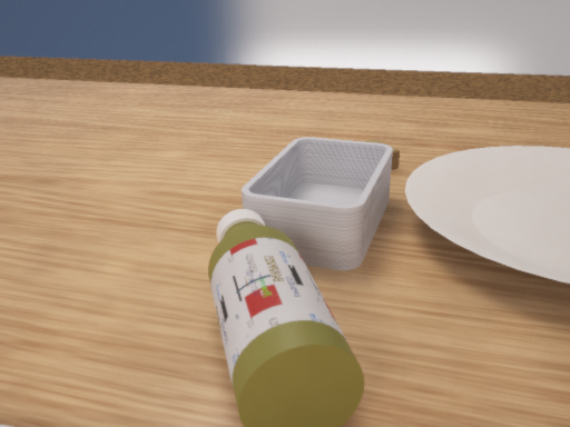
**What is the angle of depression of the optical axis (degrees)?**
26

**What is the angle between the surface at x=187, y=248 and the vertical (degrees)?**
90

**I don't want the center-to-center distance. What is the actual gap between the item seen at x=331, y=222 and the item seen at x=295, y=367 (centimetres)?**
0.6

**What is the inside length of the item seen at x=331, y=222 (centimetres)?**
11.7

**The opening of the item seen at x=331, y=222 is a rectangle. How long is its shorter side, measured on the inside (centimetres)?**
7.1

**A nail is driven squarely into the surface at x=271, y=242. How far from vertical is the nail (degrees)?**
14

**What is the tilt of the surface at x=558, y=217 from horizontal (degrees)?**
0

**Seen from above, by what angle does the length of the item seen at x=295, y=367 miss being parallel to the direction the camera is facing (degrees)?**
13

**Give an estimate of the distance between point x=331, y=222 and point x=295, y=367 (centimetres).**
13.7

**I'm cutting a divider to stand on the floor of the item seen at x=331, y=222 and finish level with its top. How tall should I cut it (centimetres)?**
3.8

